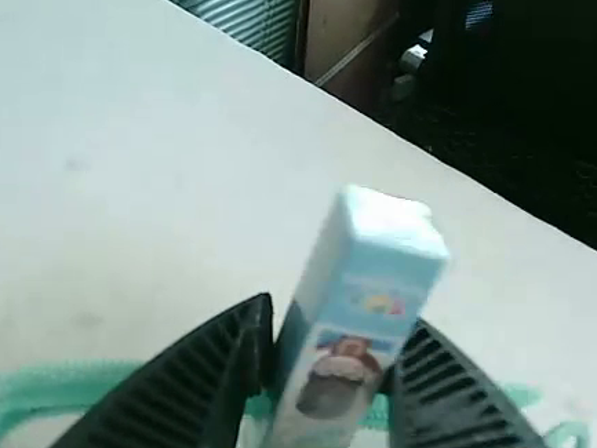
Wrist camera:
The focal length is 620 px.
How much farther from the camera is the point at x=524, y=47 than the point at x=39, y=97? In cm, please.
Behind the point at x=39, y=97, at a greater camera distance, sits the point at x=524, y=47, by 11.6 centimetres.
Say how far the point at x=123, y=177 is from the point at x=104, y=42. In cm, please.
The estimated distance from the point at x=104, y=42 to the point at x=123, y=177 is 15.5 centimetres.
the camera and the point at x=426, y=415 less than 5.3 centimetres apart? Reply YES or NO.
NO
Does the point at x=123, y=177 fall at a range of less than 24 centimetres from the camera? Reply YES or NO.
NO
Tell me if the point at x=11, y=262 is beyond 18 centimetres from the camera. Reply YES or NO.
YES
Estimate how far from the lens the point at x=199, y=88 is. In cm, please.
The point at x=199, y=88 lies at roughly 49.0 centimetres from the camera.
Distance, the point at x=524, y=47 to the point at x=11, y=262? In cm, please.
The vector from the point at x=524, y=47 to the point at x=11, y=262 has a length of 47.0 centimetres.
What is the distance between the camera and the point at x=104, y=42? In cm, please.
The point at x=104, y=42 lies at roughly 51.3 centimetres from the camera.
